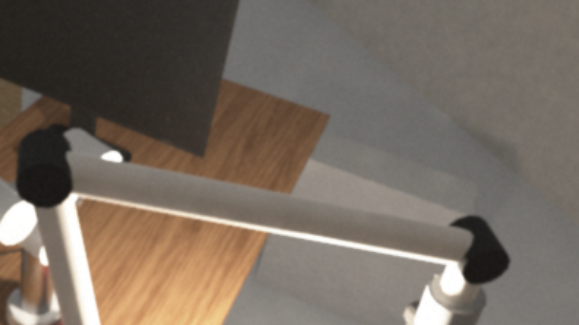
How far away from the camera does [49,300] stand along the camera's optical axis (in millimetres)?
1205

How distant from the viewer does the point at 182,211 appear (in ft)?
2.468

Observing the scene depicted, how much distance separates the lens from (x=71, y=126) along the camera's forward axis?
1.626m

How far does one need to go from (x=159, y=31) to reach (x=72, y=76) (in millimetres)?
241

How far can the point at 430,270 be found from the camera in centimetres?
246.4

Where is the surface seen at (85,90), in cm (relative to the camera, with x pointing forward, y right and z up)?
(155.5, -42.6, 15.6)

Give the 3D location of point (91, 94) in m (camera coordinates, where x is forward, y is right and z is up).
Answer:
(1.556, -0.414, 0.146)

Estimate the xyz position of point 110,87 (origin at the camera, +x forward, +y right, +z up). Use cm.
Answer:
(153.3, -36.7, 15.8)

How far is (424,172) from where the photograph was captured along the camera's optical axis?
2484mm

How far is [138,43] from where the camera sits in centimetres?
146.5

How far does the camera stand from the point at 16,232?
1063mm

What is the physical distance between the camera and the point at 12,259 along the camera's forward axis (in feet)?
4.406

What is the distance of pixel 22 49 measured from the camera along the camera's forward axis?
1553 millimetres
